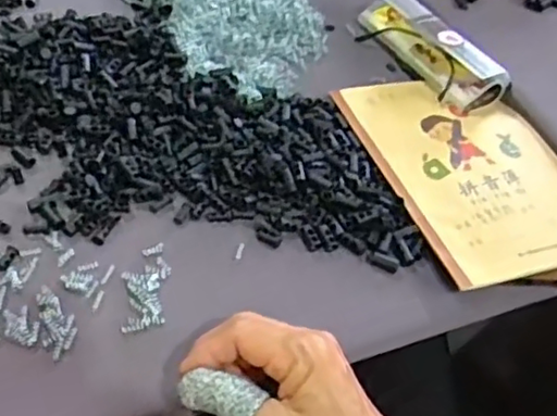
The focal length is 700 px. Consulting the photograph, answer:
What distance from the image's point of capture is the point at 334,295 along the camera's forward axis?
1.534 feet

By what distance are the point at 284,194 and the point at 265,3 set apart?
229 mm

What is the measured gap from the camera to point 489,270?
0.47m

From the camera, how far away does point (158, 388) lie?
0.40m

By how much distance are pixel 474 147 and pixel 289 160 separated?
15.4cm

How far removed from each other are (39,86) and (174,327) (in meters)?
0.23

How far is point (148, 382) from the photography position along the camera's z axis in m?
0.40

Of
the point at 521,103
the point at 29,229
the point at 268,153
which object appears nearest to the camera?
the point at 29,229

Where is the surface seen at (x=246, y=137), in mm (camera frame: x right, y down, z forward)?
(-25, -54, 530)

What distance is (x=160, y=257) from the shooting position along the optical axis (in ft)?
1.50

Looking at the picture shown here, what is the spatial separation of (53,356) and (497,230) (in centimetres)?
30.5

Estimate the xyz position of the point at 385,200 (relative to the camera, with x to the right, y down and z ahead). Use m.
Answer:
(0.077, -0.006, 0.508)

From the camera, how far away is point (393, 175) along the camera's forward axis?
0.53 m

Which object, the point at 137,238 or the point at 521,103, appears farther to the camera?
the point at 521,103

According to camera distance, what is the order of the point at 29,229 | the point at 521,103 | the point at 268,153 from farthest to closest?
the point at 521,103
the point at 268,153
the point at 29,229

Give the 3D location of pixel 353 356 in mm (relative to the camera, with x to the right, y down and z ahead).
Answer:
(48, 96, 456)

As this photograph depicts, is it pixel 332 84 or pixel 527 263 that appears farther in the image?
pixel 332 84

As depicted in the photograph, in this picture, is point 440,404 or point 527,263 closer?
point 527,263

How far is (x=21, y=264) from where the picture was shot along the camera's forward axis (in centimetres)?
44.0

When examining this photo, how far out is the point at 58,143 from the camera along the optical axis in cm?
51.3

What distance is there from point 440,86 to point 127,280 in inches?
12.64

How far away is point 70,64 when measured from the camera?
54.3cm

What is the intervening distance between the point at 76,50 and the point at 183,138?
12.2 centimetres
